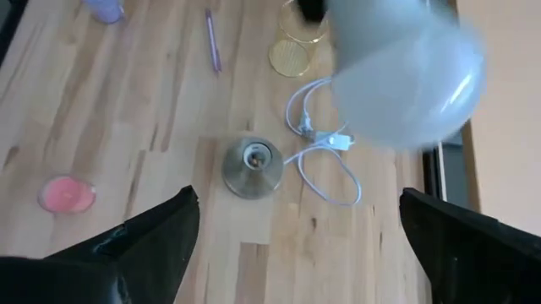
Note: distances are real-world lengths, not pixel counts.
Pixel (301, 54) and pixel (304, 132) sit about 6.3 inches from each other.
Between pixel (461, 16) and pixel (227, 108), the distance is 24.2 inches.
Pixel (352, 109) and pixel (316, 217) differ in depth, and the closer of them is pixel (352, 109).
